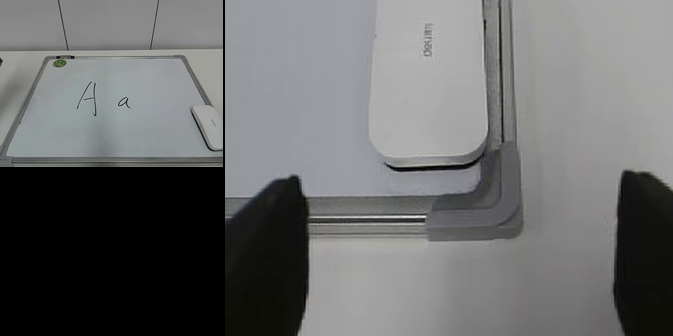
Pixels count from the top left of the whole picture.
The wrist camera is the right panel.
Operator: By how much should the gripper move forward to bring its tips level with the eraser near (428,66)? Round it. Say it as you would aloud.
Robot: twenty-four centimetres
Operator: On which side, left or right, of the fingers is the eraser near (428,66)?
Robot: left
